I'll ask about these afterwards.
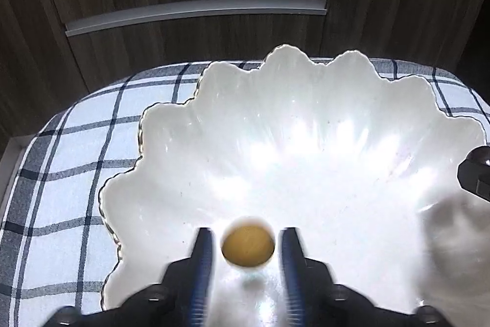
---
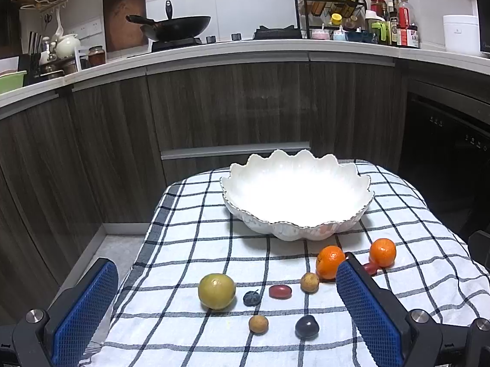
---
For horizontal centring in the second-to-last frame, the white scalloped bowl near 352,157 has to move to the left.
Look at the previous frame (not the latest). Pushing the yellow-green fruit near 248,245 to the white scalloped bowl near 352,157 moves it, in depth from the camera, farther
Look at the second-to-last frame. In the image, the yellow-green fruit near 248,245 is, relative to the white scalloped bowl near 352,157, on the left.
